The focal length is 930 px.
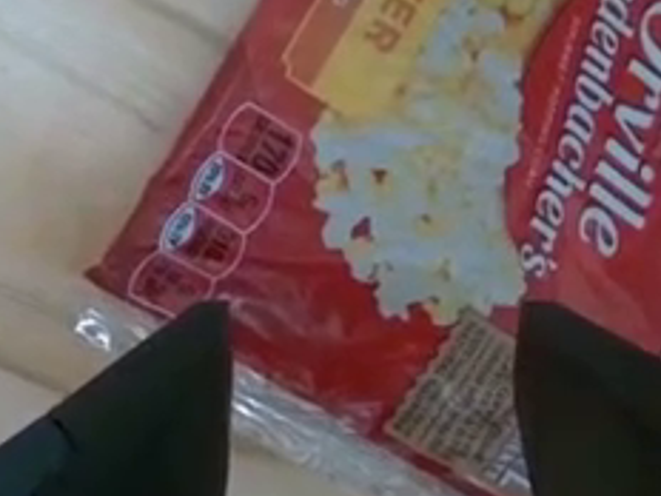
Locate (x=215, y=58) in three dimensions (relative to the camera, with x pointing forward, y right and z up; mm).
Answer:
(169, -21, 35)

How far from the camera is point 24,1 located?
0.160 metres

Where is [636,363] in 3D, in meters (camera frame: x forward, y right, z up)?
(0.089, 0.029, -0.011)

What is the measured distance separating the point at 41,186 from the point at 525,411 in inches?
3.85

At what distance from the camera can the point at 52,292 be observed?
0.537ft

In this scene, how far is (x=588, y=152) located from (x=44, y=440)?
0.422 feet

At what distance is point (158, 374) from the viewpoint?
0.276ft

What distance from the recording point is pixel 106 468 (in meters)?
0.067

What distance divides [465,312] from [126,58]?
0.251ft

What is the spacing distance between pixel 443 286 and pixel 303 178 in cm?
3.2

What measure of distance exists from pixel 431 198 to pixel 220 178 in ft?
0.125

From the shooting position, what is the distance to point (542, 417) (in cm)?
9.8

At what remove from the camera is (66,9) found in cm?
16.1

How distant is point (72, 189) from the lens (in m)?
0.163

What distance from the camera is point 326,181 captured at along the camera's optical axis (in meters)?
0.161

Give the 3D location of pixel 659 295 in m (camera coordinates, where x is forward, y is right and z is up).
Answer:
(0.181, 0.063, -0.009)

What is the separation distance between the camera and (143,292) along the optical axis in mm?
155
